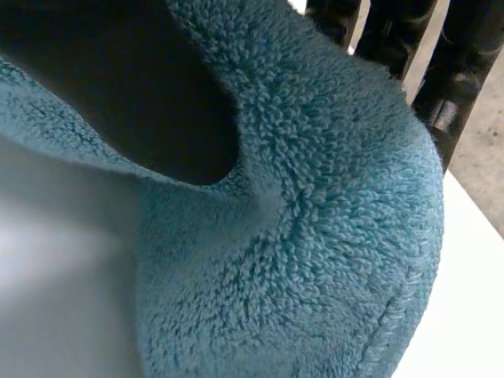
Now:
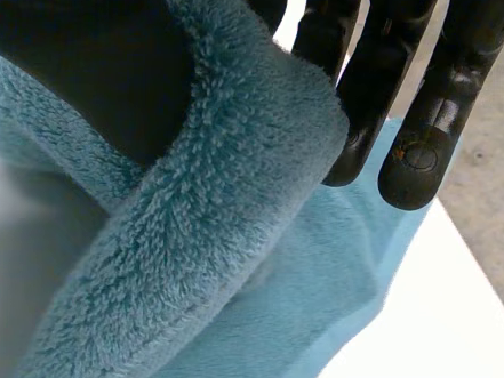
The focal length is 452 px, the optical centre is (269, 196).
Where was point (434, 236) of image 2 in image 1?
[457, 220]
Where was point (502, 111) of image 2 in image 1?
out of view
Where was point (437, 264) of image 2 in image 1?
[461, 248]
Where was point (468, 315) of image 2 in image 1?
[498, 297]
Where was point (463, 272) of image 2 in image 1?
[490, 253]
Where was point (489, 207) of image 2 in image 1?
out of view
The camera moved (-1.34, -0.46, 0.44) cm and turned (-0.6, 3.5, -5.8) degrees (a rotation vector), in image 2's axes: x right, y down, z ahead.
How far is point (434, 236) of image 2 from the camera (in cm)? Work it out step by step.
In image 1: (457, 220)
Lens distortion: small
Without the rotation = (457, 220) rotated by (0.6, -3.5, 5.8) degrees = (422, 232)
Shift in x = 422 - 434 = -12 px
Pixels from centre = 422 - 269 = 153 px
Depth = (focal length * move right - pixels from centre * move ahead) / shift = (452 * (-1.34) - 153 * 0.44) / (-12) = (-605.68 - 67.32) / (-12) = -673 / (-12) = 56.1 cm
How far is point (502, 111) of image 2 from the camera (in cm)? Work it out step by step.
In image 1: out of view, so can't triangulate
Estimated depth ≈ 59.0 cm
